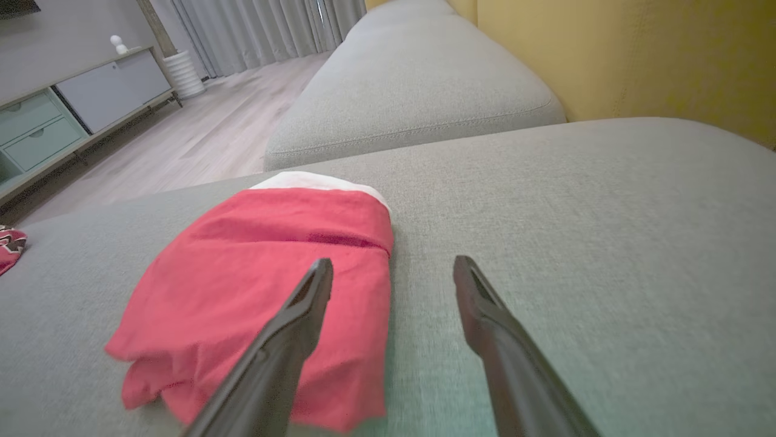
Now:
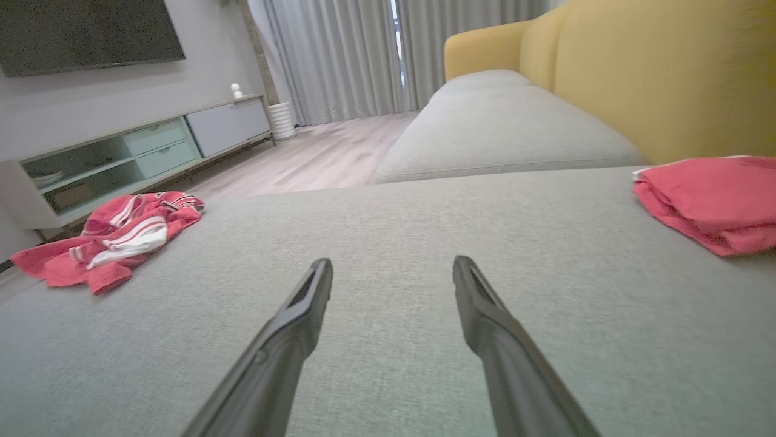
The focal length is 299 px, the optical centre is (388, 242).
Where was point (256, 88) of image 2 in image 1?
[144, 38]
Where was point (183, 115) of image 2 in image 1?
[51, 86]
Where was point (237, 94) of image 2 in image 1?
[121, 49]
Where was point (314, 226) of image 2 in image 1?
[134, 271]
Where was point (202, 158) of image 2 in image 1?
[90, 135]
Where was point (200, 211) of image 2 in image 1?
[18, 249]
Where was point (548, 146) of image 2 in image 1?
[457, 101]
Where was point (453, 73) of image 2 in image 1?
[372, 2]
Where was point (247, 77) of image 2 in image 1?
[129, 25]
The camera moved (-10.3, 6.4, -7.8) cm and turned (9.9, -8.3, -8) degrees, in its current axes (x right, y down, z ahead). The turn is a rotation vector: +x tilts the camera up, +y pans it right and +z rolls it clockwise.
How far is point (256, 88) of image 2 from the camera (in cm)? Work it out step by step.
Same point in image 1: (144, 38)
Lens distortion: too large to triangulate
Estimated depth ≈ 325.6 cm
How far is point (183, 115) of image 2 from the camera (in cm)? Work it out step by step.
Same point in image 1: (51, 86)
Lens distortion: too large to triangulate
Estimated depth ≈ 207.5 cm
